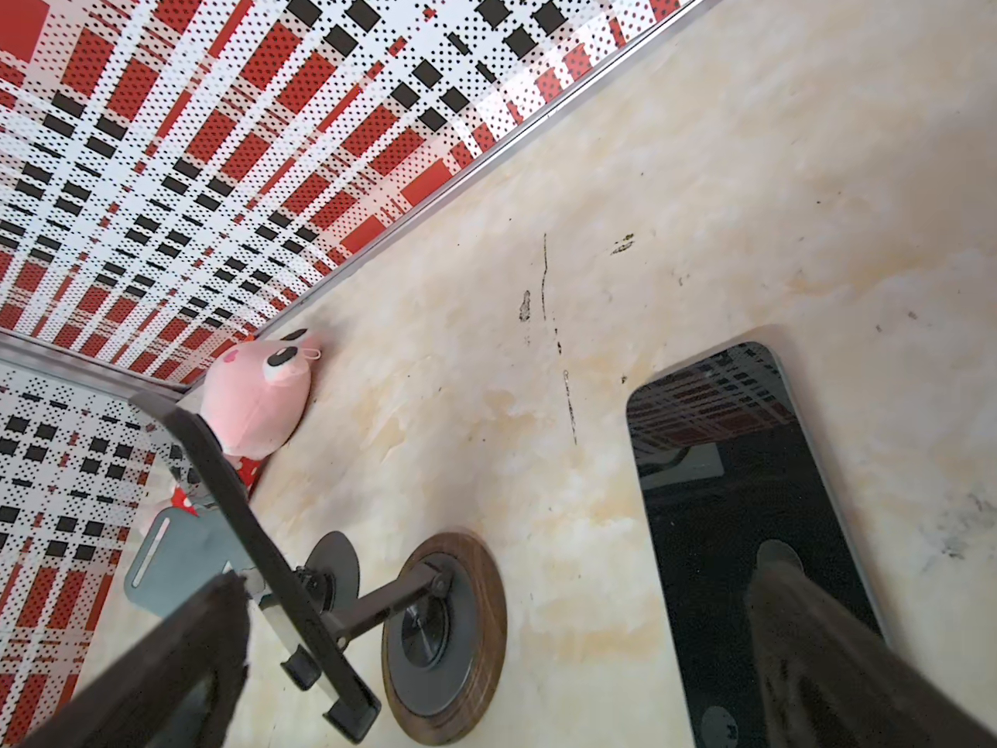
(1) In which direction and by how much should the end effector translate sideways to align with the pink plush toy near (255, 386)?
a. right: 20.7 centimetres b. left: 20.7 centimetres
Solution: b. left: 20.7 centimetres
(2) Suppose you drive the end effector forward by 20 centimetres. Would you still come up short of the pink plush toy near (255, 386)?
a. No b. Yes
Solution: b. Yes
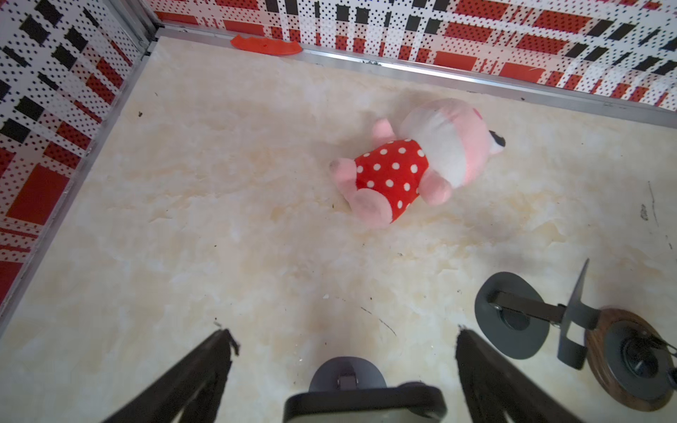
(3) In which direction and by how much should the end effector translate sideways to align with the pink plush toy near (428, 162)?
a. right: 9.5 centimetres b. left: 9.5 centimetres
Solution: a. right: 9.5 centimetres
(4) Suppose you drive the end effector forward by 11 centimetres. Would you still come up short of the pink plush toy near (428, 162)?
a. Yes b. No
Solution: a. Yes
